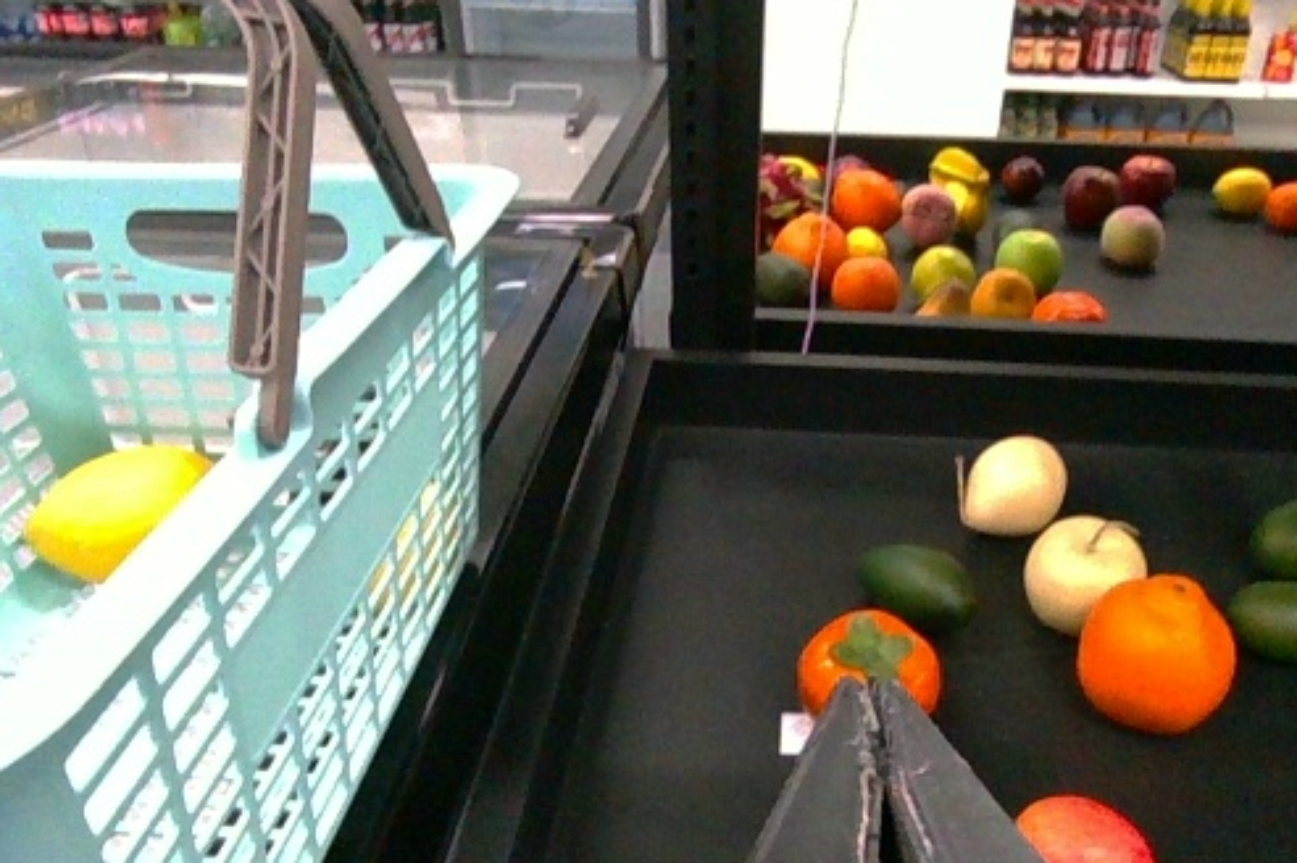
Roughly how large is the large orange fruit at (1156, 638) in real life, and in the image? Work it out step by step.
True size ≈ 9.9 cm
Endpoints: (1156, 574), (1156, 732)
Size in the image = 732 - 574 = 158 px
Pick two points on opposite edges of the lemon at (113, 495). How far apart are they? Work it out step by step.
True size ≈ 7.2 cm
Endpoints: (50, 562), (163, 444)
Size in the image = sqrt((163 - 50)^2 + (562 - 444)^2) = 163 px
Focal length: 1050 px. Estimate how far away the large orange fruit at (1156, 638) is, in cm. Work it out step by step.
Depth = focal length * true size / size in the image = 1050 * 9.9 / 158 = 65.8 cm
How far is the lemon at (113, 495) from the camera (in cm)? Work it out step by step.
Depth = focal length * true size / size in the image = 1050 * 7.2 / 163 = 46.4 cm
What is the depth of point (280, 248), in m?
0.257
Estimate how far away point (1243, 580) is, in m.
0.813
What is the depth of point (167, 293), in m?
0.504
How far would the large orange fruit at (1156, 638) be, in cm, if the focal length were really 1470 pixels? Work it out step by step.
Depth = focal length * true size / size in the image = 1470 * 9.9 / 158 = 92.1 cm
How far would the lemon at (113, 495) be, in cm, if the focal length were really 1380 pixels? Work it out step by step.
Depth = focal length * true size / size in the image = 1380 * 7.2 / 163 = 61.0 cm
